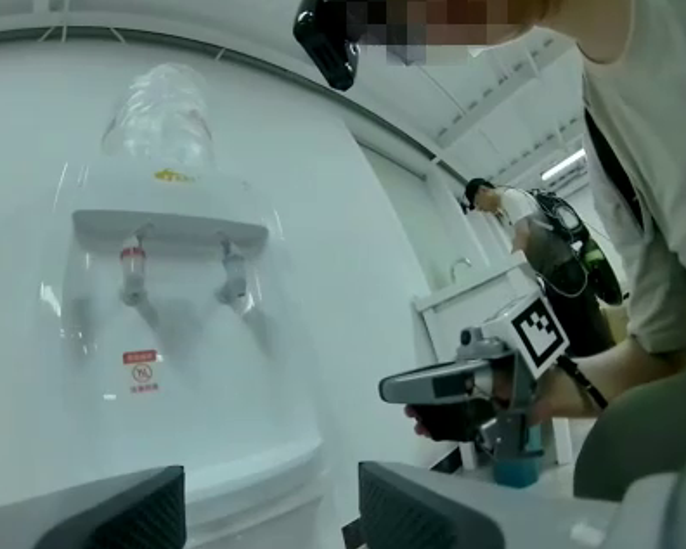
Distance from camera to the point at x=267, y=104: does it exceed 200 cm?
no
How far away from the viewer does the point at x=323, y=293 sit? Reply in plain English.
Roughly 86.8 cm.
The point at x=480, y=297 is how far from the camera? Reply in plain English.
I'd estimate 109.4 cm.
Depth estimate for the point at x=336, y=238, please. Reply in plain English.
Approximately 104.0 cm.
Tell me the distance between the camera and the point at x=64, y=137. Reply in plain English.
The depth is 51.1 cm.
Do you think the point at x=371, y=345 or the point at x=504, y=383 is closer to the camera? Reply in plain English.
the point at x=504, y=383
